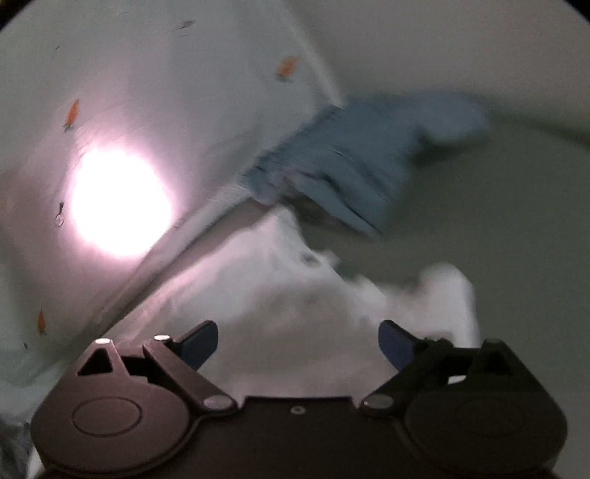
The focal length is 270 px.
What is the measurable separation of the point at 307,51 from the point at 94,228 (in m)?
0.616

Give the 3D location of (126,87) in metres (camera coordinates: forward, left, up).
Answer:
(0.394, 0.354, 0.342)

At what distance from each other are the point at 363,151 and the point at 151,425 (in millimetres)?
273

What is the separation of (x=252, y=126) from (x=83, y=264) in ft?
1.625

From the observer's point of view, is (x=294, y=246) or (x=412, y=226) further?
(x=294, y=246)

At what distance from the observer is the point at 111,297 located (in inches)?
21.14

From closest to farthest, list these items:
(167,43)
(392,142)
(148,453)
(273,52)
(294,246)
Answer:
(148,453) → (392,142) → (294,246) → (167,43) → (273,52)

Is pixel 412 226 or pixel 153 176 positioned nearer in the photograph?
pixel 412 226

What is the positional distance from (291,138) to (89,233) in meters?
0.471

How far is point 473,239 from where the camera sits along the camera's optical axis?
0.669 ft

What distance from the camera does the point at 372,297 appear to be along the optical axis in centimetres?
21.6

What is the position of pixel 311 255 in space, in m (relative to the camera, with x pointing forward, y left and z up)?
(0.298, -0.011, 0.000)

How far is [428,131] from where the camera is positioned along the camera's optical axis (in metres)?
0.261

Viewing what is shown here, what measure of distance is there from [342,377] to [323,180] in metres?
0.189

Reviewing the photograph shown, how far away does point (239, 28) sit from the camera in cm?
43.8

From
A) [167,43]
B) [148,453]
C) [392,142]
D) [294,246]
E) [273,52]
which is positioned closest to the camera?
[148,453]

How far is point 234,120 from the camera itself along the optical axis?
0.529 m

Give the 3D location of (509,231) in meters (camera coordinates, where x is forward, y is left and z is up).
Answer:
(0.186, -0.180, 0.021)

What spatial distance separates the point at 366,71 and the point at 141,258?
64.8cm

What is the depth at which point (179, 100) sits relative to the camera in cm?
45.7

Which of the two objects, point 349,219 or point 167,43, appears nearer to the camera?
point 349,219

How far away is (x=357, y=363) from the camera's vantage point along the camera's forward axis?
0.176 metres

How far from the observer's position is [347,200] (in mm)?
273
